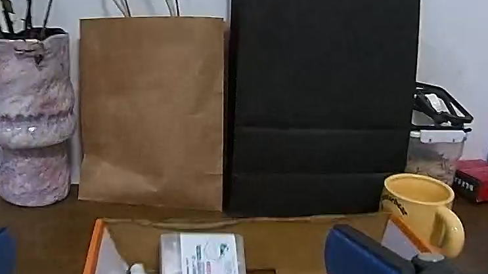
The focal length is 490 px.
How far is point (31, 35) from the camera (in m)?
0.622
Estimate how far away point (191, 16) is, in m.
0.666
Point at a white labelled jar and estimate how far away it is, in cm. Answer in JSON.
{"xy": [202, 265], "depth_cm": 46.4}
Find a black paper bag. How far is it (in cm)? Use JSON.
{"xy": [322, 97], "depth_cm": 63.1}
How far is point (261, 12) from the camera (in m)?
0.611
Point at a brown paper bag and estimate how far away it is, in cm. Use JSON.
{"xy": [150, 111], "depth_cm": 68.5}
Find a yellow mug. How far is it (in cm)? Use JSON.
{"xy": [420, 206], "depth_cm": 52.9}
